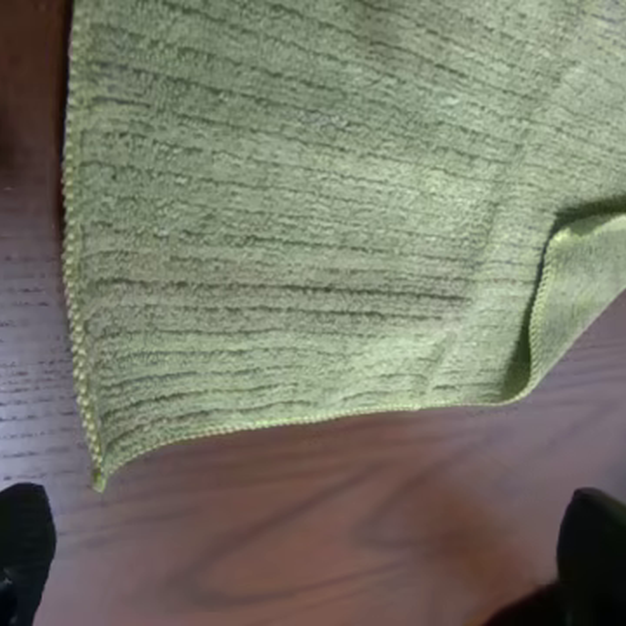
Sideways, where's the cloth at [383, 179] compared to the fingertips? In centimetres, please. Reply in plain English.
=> 2.7 centimeters right or so.
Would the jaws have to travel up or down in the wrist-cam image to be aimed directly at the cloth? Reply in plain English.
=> Go up.
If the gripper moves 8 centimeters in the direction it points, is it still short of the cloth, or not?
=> Yes
